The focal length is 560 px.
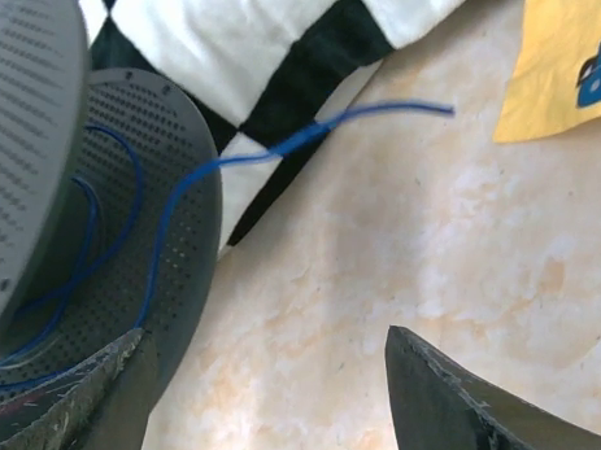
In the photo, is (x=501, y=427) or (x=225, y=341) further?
(x=225, y=341)

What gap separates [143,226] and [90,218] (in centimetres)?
2.8

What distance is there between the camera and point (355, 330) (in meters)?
0.409

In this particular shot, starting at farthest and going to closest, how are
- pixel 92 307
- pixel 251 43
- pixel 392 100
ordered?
pixel 392 100 → pixel 251 43 → pixel 92 307

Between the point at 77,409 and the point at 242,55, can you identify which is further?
the point at 242,55

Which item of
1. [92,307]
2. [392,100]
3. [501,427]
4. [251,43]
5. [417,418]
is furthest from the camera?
[392,100]

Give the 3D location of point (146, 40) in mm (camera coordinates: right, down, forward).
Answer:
(-116, -137, 425)

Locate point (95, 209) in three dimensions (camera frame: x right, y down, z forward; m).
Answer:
(-0.082, -0.006, 0.223)

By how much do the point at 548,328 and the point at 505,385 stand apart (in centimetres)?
3.9

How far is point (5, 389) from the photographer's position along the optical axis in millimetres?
192

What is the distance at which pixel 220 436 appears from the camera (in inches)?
19.50

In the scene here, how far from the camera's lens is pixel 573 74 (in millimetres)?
311

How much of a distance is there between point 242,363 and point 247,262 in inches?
3.88

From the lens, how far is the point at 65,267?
208 mm

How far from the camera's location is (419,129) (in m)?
0.421

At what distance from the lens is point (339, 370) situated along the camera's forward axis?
0.409 m

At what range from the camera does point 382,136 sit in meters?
0.450

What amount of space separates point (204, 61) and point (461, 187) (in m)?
0.207

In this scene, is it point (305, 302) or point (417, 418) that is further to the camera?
point (305, 302)

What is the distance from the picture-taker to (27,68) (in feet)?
0.556

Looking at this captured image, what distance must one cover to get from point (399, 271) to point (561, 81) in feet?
0.509

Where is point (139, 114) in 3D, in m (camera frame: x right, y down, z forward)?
(-0.068, -0.046, 0.238)

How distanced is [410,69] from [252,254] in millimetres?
221
